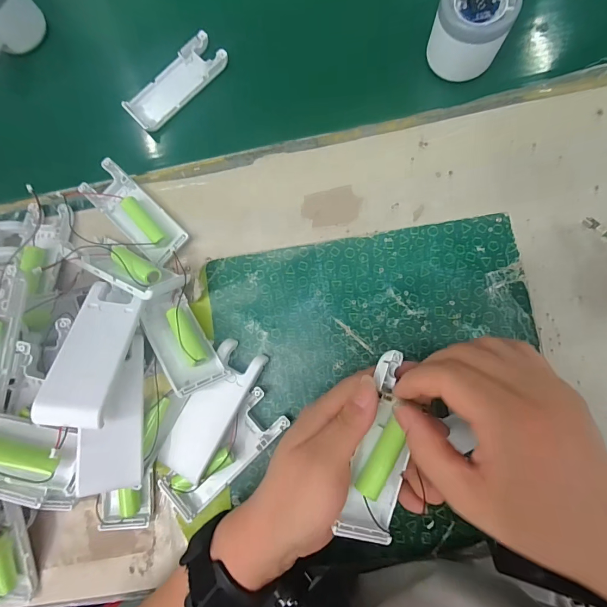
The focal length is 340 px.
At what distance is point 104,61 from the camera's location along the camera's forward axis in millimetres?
662

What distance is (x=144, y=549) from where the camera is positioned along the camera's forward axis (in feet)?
0.863

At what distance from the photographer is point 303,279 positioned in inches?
10.96

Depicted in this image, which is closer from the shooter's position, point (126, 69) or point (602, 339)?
point (602, 339)

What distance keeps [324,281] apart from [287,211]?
0.068 m

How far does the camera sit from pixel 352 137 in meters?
0.297

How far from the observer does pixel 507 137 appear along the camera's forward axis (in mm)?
279

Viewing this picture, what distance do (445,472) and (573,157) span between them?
27.1 cm

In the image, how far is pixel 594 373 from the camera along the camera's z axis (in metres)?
0.251

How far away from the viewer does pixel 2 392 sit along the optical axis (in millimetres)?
216

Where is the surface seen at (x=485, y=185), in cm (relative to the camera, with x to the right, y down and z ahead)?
(15.0, -9.7, 27.8)

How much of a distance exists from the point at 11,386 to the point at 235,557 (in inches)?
7.02

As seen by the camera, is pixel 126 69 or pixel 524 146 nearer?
pixel 524 146

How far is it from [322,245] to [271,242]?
1.70 inches

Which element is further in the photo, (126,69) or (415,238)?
(126,69)

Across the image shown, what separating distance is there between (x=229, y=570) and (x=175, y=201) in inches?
10.70

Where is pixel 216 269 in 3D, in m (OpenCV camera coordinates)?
(-0.073, -0.029, 0.284)

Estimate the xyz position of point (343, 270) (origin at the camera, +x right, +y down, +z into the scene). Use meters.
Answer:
(0.033, -0.027, 0.277)

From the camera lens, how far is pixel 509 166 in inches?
10.91

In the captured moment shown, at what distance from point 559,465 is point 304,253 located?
207 millimetres

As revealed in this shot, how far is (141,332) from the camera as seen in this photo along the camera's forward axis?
0.251 metres
